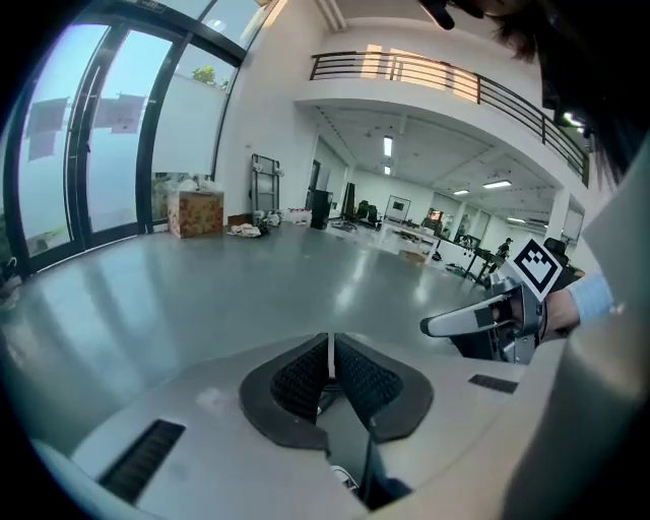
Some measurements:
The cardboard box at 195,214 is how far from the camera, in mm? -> 1368 mm
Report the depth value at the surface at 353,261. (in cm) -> 171.1 cm
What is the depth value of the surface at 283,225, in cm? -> 264.6 cm
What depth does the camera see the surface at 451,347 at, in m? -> 0.690 m
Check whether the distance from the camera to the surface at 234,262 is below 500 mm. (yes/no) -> No
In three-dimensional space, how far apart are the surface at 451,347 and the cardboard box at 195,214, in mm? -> 2536 mm
